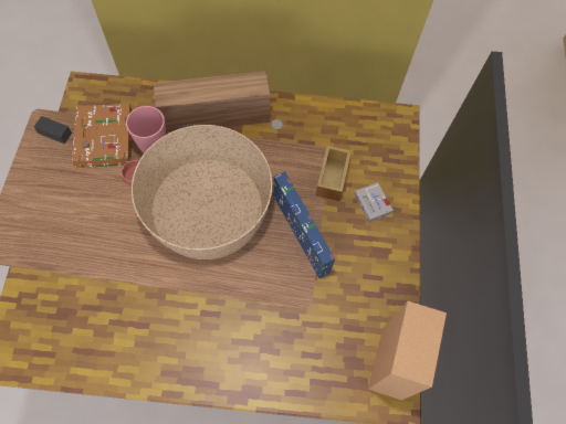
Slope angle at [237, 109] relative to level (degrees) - 90 deg
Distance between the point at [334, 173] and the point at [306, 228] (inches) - 7.2in
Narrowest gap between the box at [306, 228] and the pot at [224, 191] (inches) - 0.3in
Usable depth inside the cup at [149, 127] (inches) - 4.1in
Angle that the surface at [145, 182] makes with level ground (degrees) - 80 deg
